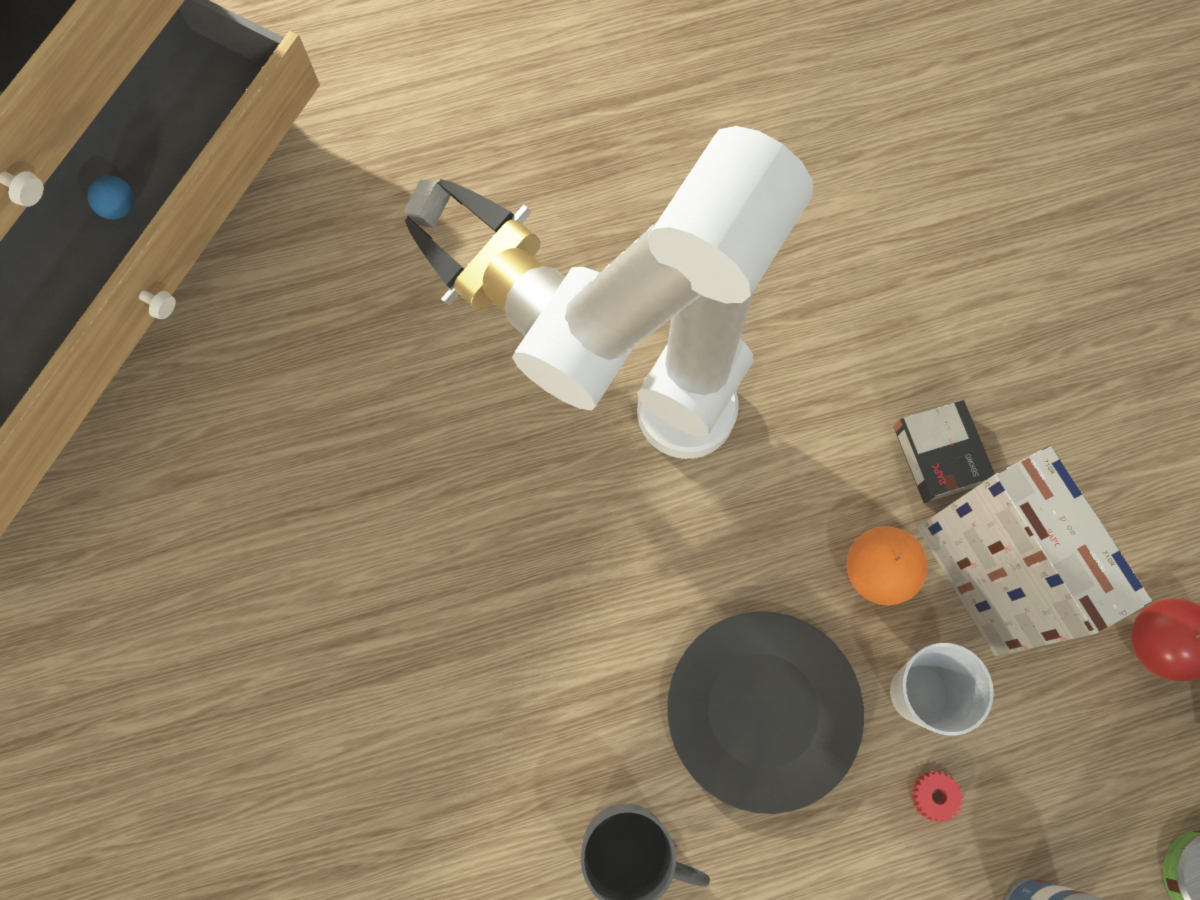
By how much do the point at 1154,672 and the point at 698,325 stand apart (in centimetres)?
59.3

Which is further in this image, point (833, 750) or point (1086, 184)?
point (1086, 184)

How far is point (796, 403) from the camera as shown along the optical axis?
115.0cm

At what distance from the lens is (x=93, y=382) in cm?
102.5

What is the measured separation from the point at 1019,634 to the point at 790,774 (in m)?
0.254

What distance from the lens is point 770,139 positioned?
2.295 feet

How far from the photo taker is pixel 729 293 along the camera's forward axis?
72.8 cm

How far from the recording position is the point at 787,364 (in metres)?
1.162

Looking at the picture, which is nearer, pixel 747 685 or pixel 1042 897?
pixel 1042 897

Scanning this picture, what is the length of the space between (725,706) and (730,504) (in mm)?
206

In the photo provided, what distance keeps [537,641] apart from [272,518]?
0.305 metres

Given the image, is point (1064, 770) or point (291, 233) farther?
point (291, 233)

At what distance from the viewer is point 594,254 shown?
3.922 ft

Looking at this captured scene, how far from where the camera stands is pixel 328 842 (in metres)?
1.031

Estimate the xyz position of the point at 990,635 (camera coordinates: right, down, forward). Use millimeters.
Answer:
(388, 184, 1065)

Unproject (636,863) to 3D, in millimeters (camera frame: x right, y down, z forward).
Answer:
(35, 394, 1023)

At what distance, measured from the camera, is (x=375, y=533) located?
111.1cm

